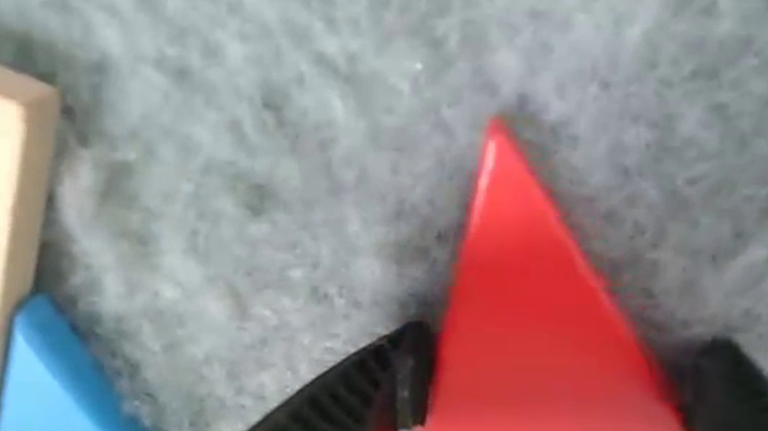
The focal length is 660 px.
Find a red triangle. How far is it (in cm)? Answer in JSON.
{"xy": [552, 411], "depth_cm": 11.1}
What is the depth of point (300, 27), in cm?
9.4
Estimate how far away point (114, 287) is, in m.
0.11
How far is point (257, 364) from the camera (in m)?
0.12
